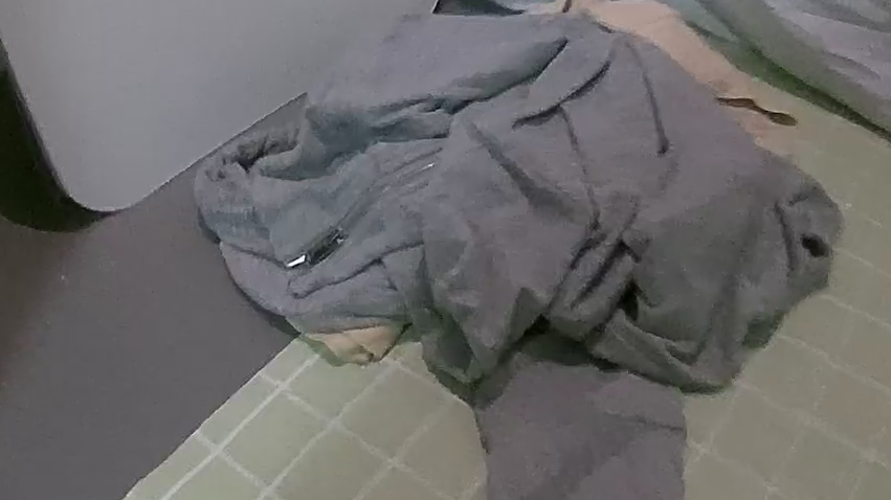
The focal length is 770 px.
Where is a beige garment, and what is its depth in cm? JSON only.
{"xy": [651, 20], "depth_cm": 56.2}
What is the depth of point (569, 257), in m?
0.401
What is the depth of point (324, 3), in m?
0.572
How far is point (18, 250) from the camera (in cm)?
44.4
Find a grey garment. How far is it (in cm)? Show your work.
Location: (582, 440)
Edge pixels: (488, 458), (683, 457)
Apparent span = √((683 - 488)² + (458 - 457)²) = 195 px
True span ≈ 9.3 cm
Distance = focal length × true span / apparent span = 770 × 9.3 / 195 = 36.7 cm
